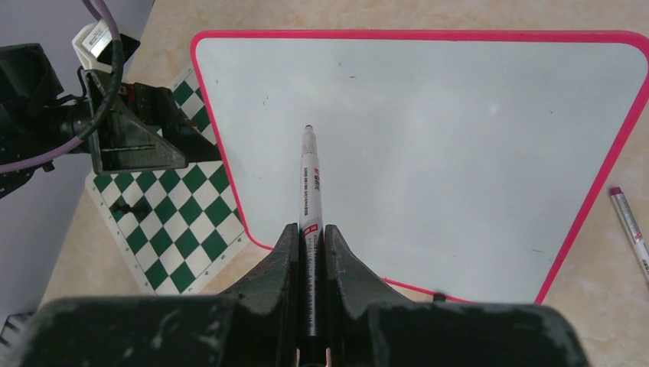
- camera range to the spot at pixel (614, 20): 388 mm
- camera range to the purple-tipped marker near (632, 222): 341 mm
- camera range to the white marker near (311, 180): 155 mm
- camera range to the spot at pixel (621, 159): 360 mm
- camera range to the spot at pixel (360, 99): 268 mm
- camera range to the spot at pixel (36, 183): 595 mm
- the spot at pixel (39, 23) depth: 546 mm
